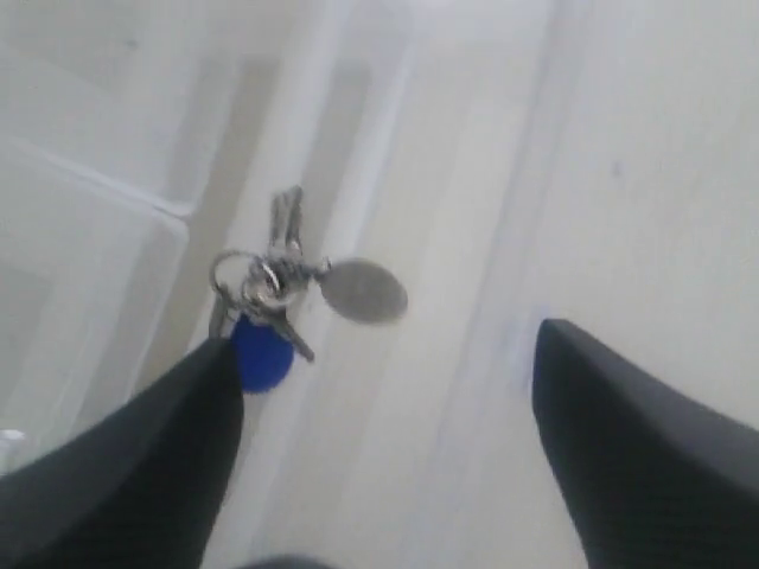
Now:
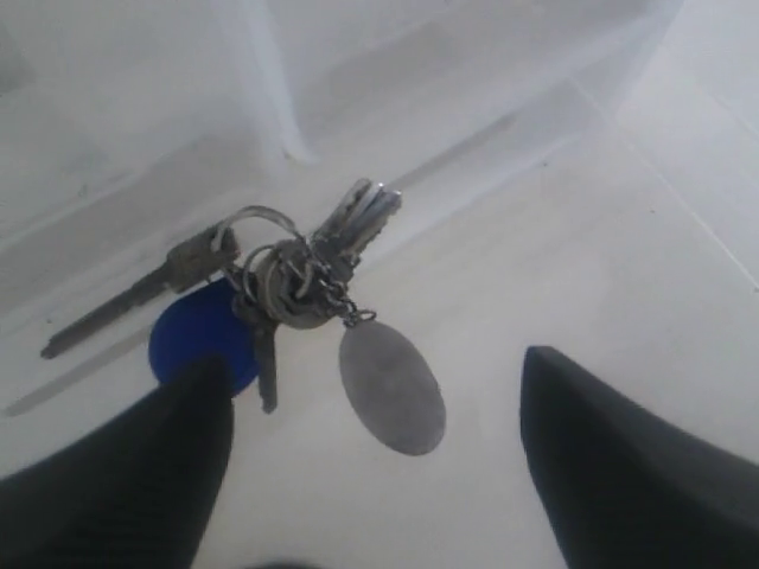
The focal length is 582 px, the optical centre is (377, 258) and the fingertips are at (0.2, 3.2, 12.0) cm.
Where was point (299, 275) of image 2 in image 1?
[271, 274]
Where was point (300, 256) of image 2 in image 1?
[264, 263]
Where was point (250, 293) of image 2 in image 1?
[255, 307]
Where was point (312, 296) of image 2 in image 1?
[287, 280]
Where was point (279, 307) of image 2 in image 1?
[273, 301]
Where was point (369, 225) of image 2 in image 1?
[294, 219]
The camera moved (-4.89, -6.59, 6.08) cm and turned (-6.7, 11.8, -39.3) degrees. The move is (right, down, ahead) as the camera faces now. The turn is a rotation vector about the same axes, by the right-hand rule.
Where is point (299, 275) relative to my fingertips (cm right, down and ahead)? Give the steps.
Match in image 1: (271, 274)
Lens distortion: small
With the camera's turn undone = (271, 274) rotated by (6.7, -11.8, 39.3) degrees = (187, 92)
Disparity in y = 92 - 275 = -183 px
Pixels from centre = 92 - 258 = -166 px
Depth = (focal length · move down - pixels from centre · move ahead) / disparity = (582 · (-6.59) - (-166) · 6.08) / (-183) = (-3835.38 - (-1009.28)) / (-183) = -2826.1 / (-183) = 15.4 cm
Right of the camera = (x - centre x) · depth / focal length = (299 - 377) · 15.4 / 582 = -2.1 cm
Down from the camera = (y - centre y) · depth / focal length = (275 - 258) · 15.4 / 582 = 0.4 cm
Offset = (right, down, depth) - fingertips = (-2.1, 0.4, 15.4) - (0.2, 3.2, 12.0) = (-2.3, -2.8, 3.4) cm
If I closed now, would that point be between the fingertips? no
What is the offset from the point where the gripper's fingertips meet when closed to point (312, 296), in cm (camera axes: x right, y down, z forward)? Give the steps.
Match in image 1: (287, 280)
Lens distortion: small
With the camera's turn undone = (287, 280) rotated by (6.7, -11.8, 39.3) degrees = (197, 109)
Disparity in y = 109 - 296 = -187 px
Pixels from centre = 109 - 258 = -149 px
Depth = (focal length · move down - pixels from centre · move ahead) / disparity = (582 · (-6.59) - (-149) · 6.08) / (-187) = (-3835.38 - (-905.92)) / (-187) = -2929.46 / (-187) = 15.7 cm
Right of the camera = (x - centre x) · depth / focal length = (312 - 377) · 15.7 / 582 = -1.8 cm
Down from the camera = (y - centre y) · depth / focal length = (296 - 258) · 15.7 / 582 = 1.0 cm
Offset = (right, down, depth) - fingertips = (-1.8, 1.0, 15.7) - (0.2, 3.2, 12.0) = (-2.0, -2.2, 3.7) cm
If I closed now, would that point be between the fingertips? no
